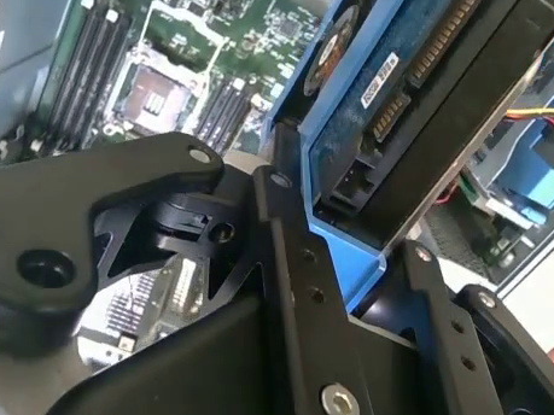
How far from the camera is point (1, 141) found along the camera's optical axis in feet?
1.40

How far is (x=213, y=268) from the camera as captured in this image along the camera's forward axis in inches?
4.26

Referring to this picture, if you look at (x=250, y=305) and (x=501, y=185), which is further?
(x=501, y=185)

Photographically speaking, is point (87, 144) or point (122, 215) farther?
point (87, 144)

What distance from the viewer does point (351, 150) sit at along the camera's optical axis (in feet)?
0.39

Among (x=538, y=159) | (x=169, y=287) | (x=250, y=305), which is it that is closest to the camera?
(x=250, y=305)

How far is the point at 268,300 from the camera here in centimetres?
8.3

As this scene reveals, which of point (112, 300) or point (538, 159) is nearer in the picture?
point (538, 159)

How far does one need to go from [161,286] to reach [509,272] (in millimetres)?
324

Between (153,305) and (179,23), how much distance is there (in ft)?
0.85

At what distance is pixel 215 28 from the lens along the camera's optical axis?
0.41m

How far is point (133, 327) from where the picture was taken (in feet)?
1.44

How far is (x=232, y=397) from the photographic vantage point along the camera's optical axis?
0.07m

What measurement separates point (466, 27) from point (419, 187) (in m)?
0.04

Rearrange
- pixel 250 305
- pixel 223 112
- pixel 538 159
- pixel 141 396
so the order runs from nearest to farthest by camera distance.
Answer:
1. pixel 141 396
2. pixel 250 305
3. pixel 538 159
4. pixel 223 112

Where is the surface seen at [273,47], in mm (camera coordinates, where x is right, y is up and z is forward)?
(-3, 141, 417)

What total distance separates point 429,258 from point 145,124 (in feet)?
1.27

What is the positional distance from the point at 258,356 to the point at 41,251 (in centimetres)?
3.5

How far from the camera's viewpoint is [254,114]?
1.472 feet

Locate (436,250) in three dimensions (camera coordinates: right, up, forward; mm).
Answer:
(122, -33, 358)

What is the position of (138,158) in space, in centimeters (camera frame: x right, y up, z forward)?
(-2.7, 1.0, 9.5)

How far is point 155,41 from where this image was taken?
0.42 meters

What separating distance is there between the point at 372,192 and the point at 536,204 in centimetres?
27.9
